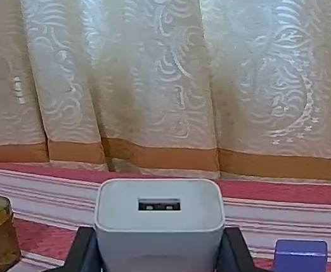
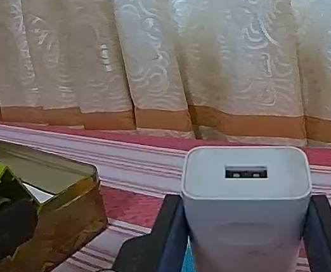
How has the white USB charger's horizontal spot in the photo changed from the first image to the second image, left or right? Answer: right
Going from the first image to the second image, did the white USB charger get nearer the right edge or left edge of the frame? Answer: right edge
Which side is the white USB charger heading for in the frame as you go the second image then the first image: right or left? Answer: left
